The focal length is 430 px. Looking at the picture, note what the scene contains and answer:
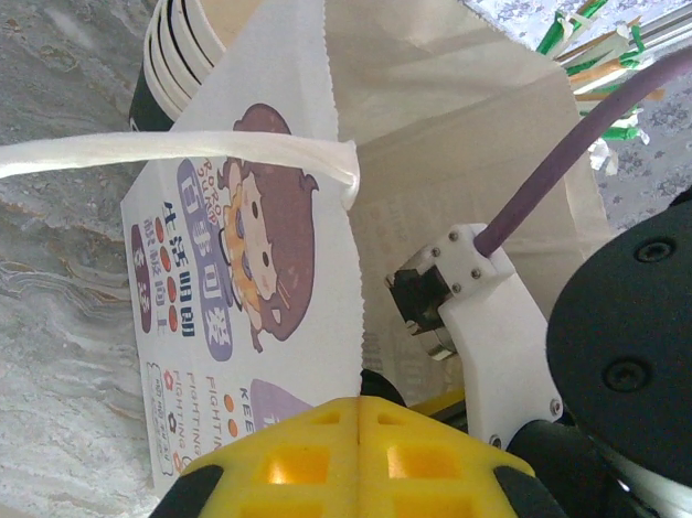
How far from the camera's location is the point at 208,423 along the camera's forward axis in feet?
0.684

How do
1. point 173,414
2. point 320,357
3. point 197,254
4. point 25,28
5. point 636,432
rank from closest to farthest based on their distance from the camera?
1. point 636,432
2. point 320,357
3. point 197,254
4. point 173,414
5. point 25,28

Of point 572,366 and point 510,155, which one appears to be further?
point 510,155

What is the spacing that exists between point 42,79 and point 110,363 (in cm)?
20.0

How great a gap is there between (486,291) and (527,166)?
0.080 meters

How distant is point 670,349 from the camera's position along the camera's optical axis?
0.193 feet

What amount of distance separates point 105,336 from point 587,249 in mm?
300

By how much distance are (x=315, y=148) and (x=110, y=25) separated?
317 mm

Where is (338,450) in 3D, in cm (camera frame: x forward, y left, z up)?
(6.8, 0.1, -3.0)

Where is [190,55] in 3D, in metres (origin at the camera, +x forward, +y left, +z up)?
(0.202, 0.073, 0.095)

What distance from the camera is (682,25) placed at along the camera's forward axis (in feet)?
2.117

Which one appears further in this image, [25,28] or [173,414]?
[25,28]

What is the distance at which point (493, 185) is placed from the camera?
0.221 m

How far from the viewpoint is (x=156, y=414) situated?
0.281 meters

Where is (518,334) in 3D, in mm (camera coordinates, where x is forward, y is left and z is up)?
(163, -65, -29)

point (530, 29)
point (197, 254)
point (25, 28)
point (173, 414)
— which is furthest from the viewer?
point (530, 29)

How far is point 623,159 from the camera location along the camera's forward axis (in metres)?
0.708

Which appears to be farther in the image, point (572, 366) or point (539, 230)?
point (539, 230)

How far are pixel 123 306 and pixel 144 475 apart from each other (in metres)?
0.119

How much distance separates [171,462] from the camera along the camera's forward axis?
264 mm

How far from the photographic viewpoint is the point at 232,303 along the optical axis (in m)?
0.176

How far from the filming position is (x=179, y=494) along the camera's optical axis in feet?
0.187

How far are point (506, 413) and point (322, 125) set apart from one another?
0.374ft
